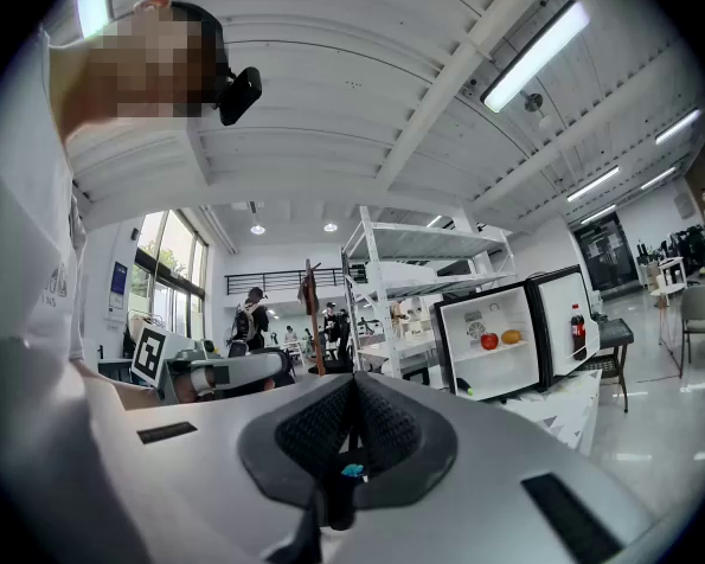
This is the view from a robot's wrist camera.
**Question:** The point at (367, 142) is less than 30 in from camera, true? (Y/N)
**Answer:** N

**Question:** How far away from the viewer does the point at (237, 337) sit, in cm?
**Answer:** 216.2 cm

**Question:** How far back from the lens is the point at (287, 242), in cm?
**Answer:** 671.7 cm

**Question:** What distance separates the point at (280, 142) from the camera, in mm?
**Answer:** 1366 mm

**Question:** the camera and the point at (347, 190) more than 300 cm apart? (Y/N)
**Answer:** N

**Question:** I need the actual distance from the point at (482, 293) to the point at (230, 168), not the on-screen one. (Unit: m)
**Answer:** 2.325 m

